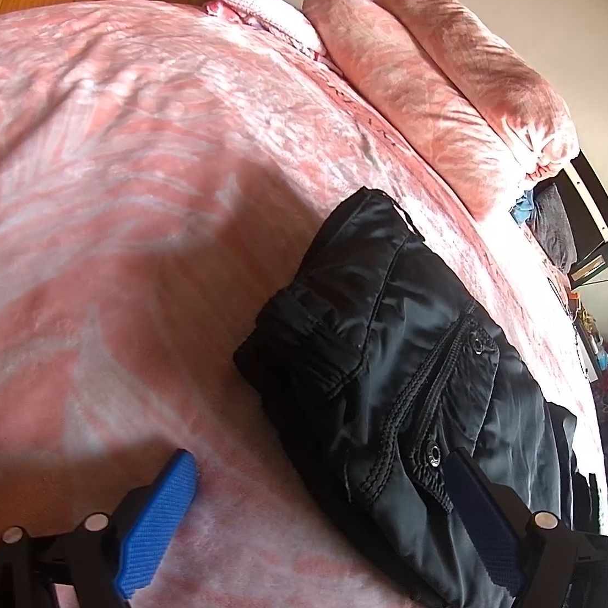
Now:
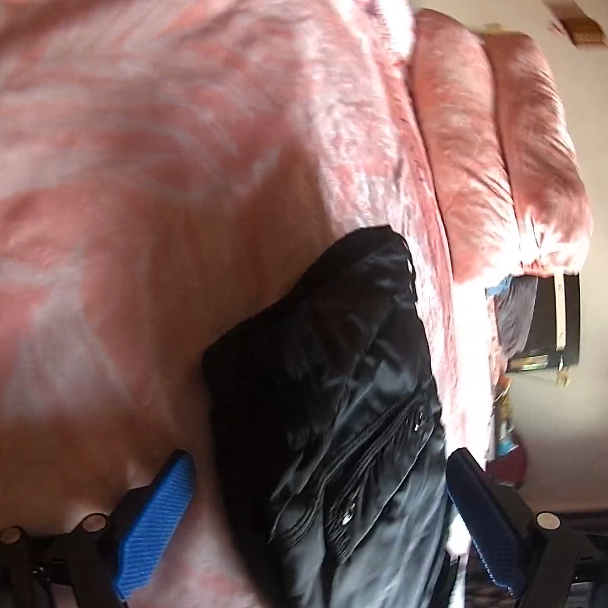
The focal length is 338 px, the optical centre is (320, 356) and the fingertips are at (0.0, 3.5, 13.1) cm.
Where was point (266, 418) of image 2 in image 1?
[297, 381]
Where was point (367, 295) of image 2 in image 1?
[361, 247]
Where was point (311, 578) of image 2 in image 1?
[418, 534]
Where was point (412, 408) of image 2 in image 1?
[464, 336]
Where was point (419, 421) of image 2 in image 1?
[478, 347]
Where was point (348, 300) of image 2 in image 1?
[343, 257]
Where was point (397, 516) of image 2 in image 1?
[497, 448]
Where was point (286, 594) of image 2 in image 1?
[396, 559]
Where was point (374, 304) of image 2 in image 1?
[371, 252]
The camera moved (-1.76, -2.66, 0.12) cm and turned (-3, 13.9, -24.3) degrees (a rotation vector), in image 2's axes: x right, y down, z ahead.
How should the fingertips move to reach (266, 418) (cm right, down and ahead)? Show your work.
In image 1: (297, 381)
Lens distortion: small
With the camera's turn undone = (297, 381) rotated by (3, -13.9, 24.3) degrees = (209, 334)
Parallax in y = 334 − 418 = -84 px
Pixels from centre = 334 − 356 = -22 px
Depth = (focal length × move down − pixels from centre × move ahead) / parallax = (338 × (-2.66) − (-22) × 0.12) / (-84) = (-899.08 − (-2.64)) / (-84) = -896.44 / (-84) = 10.7 cm
Right of the camera = (x − centre x) × depth / focal length = (266 − 320) × 10.7 / 338 = -1.7 cm
Down from the camera = (y − centre y) × depth / focal length = (418 − 356) × 10.7 / 338 = 2.0 cm
Offset = (right, down, depth) − fingertips = (-1.7, 2.0, 10.7) − (0.0, 3.5, 13.1) = (-1.7, -1.5, -2.4) cm
If I closed now, would that point be between the fingertips? no
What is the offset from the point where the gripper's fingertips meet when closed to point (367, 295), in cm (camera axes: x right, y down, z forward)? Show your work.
In image 1: (361, 247)
Lens distortion: small
With the camera's turn undone = (361, 247) rotated by (3, -13.9, 24.3) degrees = (326, 239)
Parallax in y = 239 − 295 = -56 px
Pixels from centre = 239 − 356 = -117 px
Depth = (focal length × move down − pixels from centre × move ahead) / parallax = (338 × (-2.66) − (-117) × 0.12) / (-56) = (-899.08 − (-14.04)) / (-56) = -885.04 / (-56) = 15.8 cm
Right of the camera = (x − centre x) × depth / focal length = (367 − 320) × 15.8 / 338 = 2.2 cm
Down from the camera = (y − centre y) × depth / focal length = (295 − 356) × 15.8 / 338 = -2.9 cm
Offset = (right, down, depth) − fingertips = (2.2, -2.9, 15.8) − (0.0, 3.5, 13.1) = (2.2, -6.4, 2.7) cm
If I closed now, would that point be between the fingertips? no
